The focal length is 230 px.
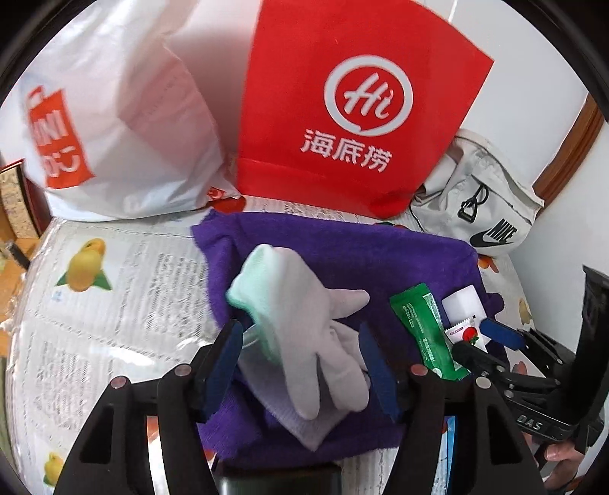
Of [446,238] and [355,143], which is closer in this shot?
[355,143]

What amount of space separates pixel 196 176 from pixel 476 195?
0.369m

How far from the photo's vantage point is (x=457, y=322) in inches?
8.86

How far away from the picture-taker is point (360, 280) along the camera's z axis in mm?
243

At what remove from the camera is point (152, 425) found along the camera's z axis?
0.121 meters

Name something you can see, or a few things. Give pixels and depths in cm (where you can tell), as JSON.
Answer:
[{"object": "white glove", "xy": [305, 324], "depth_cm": 15.0}, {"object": "white mesh pouch", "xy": [305, 423]}]

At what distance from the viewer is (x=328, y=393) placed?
15.2 cm

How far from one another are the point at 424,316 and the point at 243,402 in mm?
198

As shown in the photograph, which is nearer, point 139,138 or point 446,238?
point 139,138

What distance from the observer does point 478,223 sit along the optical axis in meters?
0.282

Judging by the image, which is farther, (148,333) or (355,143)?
(355,143)

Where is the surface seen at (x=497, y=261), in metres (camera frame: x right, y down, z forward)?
(0.432, -0.006, 0.378)

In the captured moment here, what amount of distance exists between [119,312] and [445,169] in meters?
0.423

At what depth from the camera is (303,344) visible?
5.70 inches

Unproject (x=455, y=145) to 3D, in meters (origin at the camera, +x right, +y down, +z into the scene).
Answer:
(0.210, -0.162, 0.235)

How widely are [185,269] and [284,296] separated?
0.116 m

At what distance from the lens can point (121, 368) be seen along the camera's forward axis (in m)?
0.138

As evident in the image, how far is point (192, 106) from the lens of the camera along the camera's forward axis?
0.156 m
